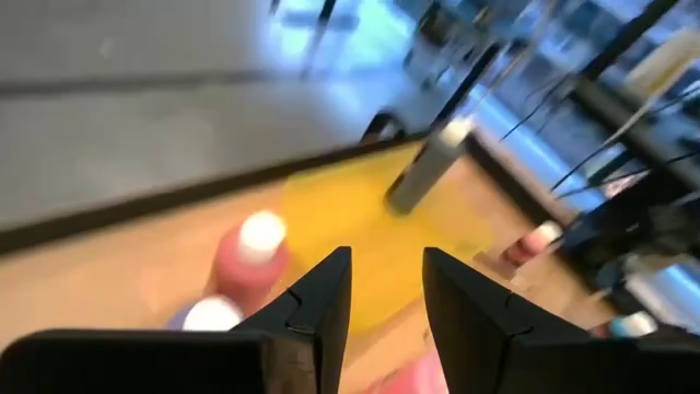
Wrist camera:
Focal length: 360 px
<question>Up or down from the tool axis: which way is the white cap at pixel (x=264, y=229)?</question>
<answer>down</answer>
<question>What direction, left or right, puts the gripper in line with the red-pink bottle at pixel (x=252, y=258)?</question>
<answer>left</answer>
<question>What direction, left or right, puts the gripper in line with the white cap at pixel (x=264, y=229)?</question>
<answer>left</answer>
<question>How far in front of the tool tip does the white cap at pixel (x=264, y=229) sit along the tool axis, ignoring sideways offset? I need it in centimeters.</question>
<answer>11.7 cm</answer>
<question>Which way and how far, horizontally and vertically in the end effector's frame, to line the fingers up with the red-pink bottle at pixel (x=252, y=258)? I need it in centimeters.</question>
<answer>7.8 cm to the left; 6.2 cm down</answer>
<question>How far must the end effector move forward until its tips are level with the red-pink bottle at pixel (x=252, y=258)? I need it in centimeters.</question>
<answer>11.2 cm</answer>
